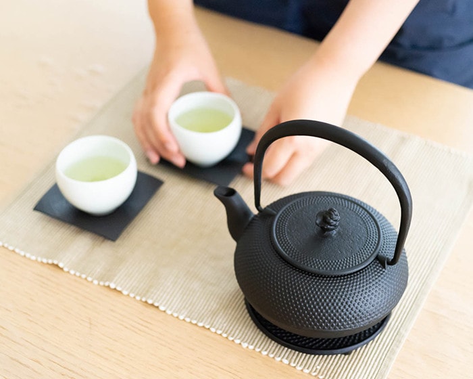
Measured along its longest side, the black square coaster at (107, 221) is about 12.6 centimeters.
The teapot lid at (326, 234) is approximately 9.1 centimeters in width.
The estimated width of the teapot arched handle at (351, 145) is 12.3 centimeters.
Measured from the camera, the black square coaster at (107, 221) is 91.1 centimeters away.
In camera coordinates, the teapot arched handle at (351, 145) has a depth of 70.1 centimeters.
